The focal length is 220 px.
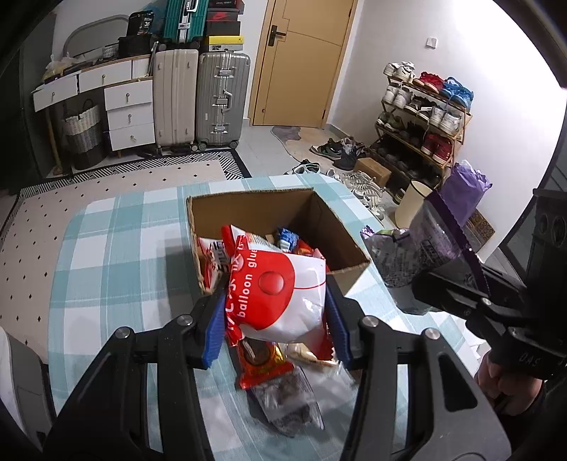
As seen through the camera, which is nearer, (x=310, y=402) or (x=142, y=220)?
(x=310, y=402)

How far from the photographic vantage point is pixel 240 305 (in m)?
0.10

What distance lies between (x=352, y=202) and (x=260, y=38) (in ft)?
6.09

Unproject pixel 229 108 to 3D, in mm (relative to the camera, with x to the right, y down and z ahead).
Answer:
(-342, -801, 1365)

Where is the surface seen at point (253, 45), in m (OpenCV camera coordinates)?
(-0.217, -1.570, 1.463)

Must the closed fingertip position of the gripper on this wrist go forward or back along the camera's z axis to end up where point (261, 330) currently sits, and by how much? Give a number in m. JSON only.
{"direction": "back", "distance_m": 0.037}

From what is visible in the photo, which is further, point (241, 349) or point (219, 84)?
point (219, 84)

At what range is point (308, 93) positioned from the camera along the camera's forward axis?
6.657ft

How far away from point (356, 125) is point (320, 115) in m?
0.46

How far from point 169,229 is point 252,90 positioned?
1917mm

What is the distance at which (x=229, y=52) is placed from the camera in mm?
1114

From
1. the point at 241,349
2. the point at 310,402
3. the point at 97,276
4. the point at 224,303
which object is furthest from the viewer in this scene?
the point at 97,276

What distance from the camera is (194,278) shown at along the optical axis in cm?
30.5

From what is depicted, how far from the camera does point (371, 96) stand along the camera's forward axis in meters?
1.74

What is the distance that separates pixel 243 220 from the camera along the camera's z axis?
0.34m

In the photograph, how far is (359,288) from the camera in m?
0.34

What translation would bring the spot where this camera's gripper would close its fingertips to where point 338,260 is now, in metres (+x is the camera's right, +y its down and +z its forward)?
(0.088, 0.021, 0.174)

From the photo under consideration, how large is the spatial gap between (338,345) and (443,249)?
3.01 inches

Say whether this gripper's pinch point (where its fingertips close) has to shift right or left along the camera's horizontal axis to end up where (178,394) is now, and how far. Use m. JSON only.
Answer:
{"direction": "left", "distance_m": 0.028}

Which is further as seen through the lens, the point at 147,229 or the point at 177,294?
the point at 147,229

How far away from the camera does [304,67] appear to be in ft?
5.86

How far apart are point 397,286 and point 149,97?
1.58 metres

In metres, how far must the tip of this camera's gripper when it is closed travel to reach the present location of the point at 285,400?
0.15

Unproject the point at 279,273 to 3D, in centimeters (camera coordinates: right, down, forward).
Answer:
(0.1, 2.5, 10.5)

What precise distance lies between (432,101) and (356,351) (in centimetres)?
171.6

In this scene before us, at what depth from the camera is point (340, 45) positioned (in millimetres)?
1683

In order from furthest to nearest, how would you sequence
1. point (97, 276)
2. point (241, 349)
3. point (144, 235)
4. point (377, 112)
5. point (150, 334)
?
point (377, 112) > point (144, 235) > point (97, 276) > point (241, 349) > point (150, 334)
